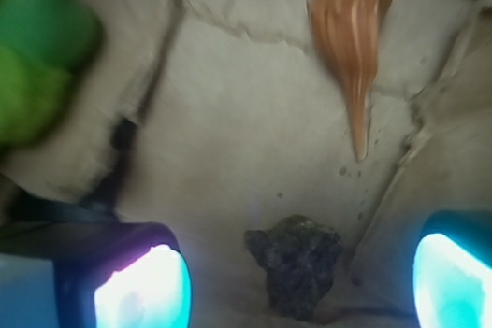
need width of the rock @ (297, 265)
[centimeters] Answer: It measures about 2.8 centimeters.
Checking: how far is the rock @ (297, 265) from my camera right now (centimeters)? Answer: I'd say 10.1 centimeters.
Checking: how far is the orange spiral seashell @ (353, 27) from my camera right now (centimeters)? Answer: It's roughly 9.1 centimeters from the lens.
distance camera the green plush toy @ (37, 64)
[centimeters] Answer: It's 9.5 centimeters away.
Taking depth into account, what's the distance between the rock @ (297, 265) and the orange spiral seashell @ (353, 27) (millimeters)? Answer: Straight line: 78 millimeters.
